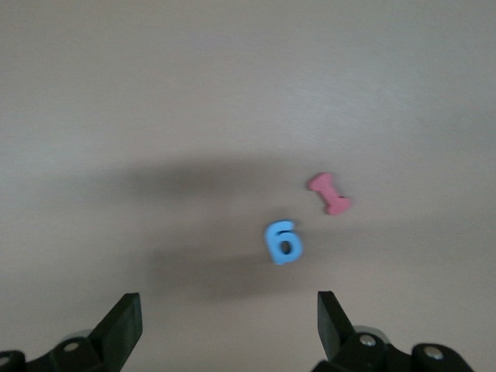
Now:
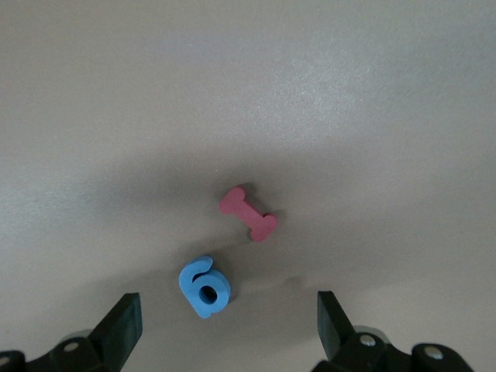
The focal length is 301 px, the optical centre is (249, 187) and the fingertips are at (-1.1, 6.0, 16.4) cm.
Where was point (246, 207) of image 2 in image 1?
[328, 188]
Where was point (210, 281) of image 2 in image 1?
[289, 238]
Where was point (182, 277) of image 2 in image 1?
[268, 231]
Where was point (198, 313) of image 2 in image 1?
[275, 260]
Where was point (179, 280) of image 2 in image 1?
[265, 233]
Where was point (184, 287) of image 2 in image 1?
[268, 239]
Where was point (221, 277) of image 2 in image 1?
[298, 237]
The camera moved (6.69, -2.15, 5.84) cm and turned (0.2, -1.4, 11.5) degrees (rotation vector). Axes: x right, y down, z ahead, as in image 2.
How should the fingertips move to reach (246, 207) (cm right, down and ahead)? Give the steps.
In image 1: (328, 188)
Lens distortion: small
Corrected for the turn = (328, 188) rotated by (-0.2, 1.4, -11.5) degrees = (335, 172)
Disparity in x = 335 - 246 = 89 px
Pixels from centre = 335 - 249 = 86 px
Depth = (focal length * move right - pixels from centre * move ahead) / disparity = (301 * 6.69 - 86 * 5.84) / 89 = (2013.69 - 502.24) / 89 = 1511.45 / 89 = 17.0 cm
Right of the camera = (x - centre x) * depth / focal length = (246 - 249) * 17.0 / 301 = -0.2 cm
Down from the camera = (y - centre y) * depth / focal length = (207 - 187) * 17.0 / 301 = 1.1 cm
Offset = (right, down, depth) - fingertips = (-0.2, 1.1, 17.0) - (-1.1, 6.0, 16.4) = (0.9, -4.9, 0.6) cm
Between the fingers? no
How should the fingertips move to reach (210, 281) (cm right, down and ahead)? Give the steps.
In image 1: (289, 238)
Lens distortion: small
Corrected for the turn = (289, 238) rotated by (-0.2, 1.4, -11.5) degrees = (306, 229)
Disparity in x = 306 - 210 = 96 px
Pixels from centre = 306 - 249 = 57 px
Depth = (focal length * move right - pixels from centre * move ahead) / disparity = (301 * 6.69 - 57 * 5.84) / 96 = (2013.69 - 332.88) / 96 = 1680.81 / 96 = 17.5 cm
Right of the camera = (x - centre x) * depth / focal length = (210 - 249) * 17.5 / 301 = -2.3 cm
Down from the camera = (y - centre y) * depth / focal length = (281 - 187) * 17.5 / 301 = 5.5 cm
Offset = (right, down, depth) - fingertips = (-2.3, 5.5, 17.5) - (-1.1, 6.0, 16.4) = (-1.2, -0.5, 1.1) cm
Between the fingers? maybe
